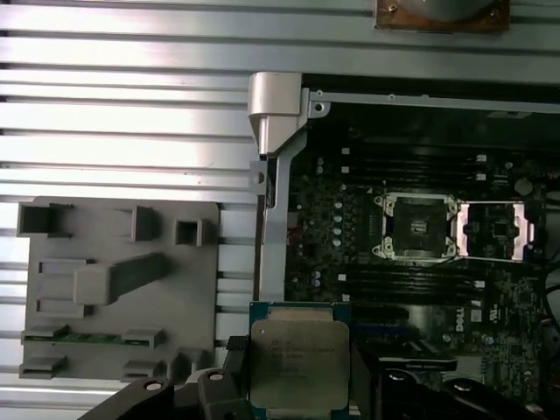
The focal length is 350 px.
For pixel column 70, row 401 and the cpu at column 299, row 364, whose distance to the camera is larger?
Pixel column 70, row 401
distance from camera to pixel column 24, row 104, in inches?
16.3 in
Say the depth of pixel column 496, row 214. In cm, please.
38.4 cm
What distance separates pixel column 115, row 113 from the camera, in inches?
16.2 in
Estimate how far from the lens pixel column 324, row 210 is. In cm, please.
38.5 cm
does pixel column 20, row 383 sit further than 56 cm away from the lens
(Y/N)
N
